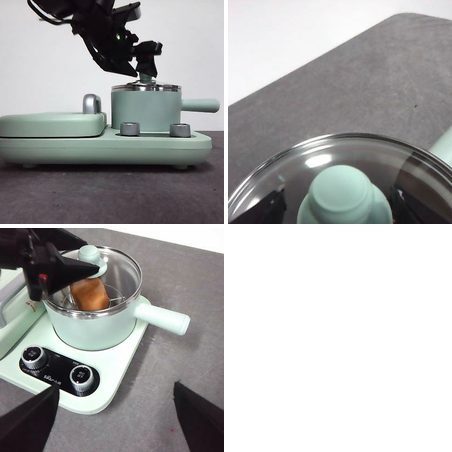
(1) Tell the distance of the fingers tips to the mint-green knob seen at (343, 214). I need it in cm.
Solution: The mint-green knob seen at (343, 214) lies roughly 1.4 centimeters from the fingertips.
